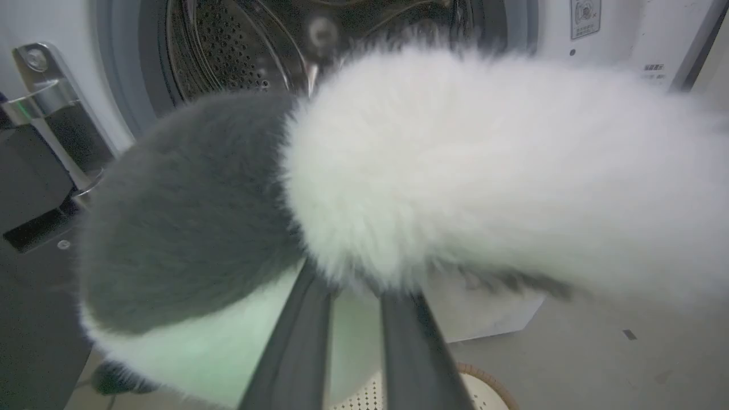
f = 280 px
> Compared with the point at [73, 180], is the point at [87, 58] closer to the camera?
Yep.
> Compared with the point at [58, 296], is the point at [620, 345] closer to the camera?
Nope.
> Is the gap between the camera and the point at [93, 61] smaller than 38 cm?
Yep.
